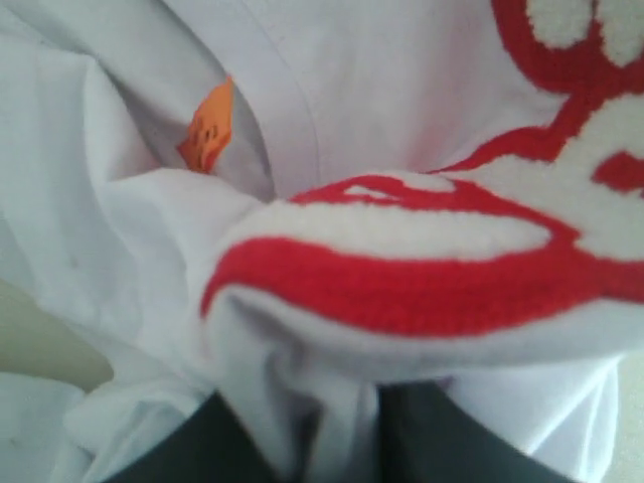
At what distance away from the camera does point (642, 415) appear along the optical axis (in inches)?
7.78

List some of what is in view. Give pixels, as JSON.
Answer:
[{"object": "lettering", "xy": [404, 282]}, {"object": "cloth", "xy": [332, 423]}, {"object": "orange neck tag", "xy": [206, 129]}]

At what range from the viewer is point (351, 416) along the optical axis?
7.6cm

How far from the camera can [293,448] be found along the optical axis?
0.218ft

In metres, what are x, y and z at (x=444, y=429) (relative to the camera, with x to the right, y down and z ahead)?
(0.017, 0.029, 0.069)

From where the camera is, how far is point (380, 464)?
63 millimetres

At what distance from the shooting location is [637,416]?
19.8 cm

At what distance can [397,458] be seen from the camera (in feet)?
0.209

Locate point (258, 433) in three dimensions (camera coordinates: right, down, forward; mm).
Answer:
(-9, 30, 70)

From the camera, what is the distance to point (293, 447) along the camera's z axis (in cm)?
6.7

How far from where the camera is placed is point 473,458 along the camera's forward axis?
0.206 feet
